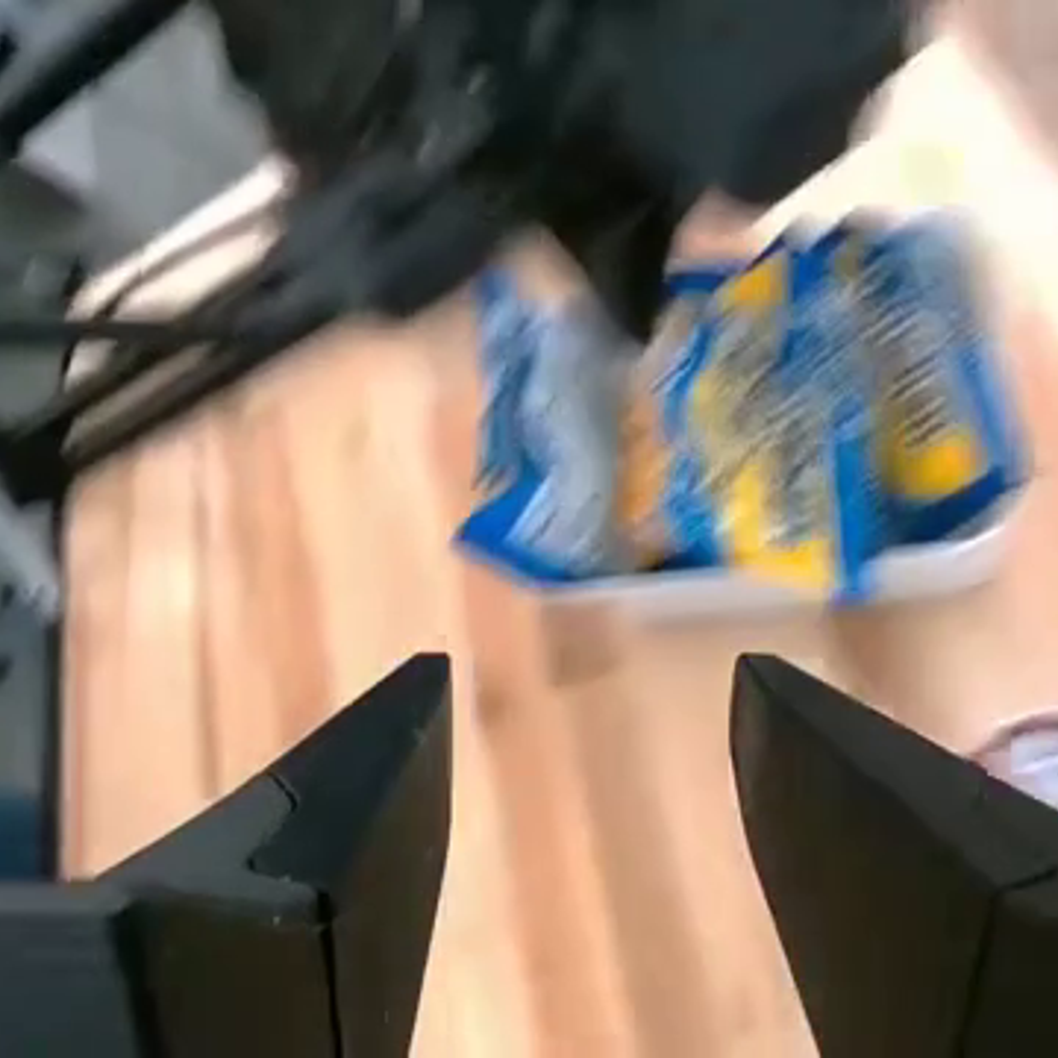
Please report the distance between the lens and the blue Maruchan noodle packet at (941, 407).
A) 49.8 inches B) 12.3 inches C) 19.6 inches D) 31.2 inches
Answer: B
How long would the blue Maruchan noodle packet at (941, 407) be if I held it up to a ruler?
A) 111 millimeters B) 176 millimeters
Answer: A
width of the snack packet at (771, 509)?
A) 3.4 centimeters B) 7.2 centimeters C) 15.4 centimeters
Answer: B
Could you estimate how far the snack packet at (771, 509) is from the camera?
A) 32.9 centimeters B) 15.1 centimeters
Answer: A
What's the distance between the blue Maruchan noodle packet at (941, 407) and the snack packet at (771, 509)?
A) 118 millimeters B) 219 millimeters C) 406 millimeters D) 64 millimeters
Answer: D
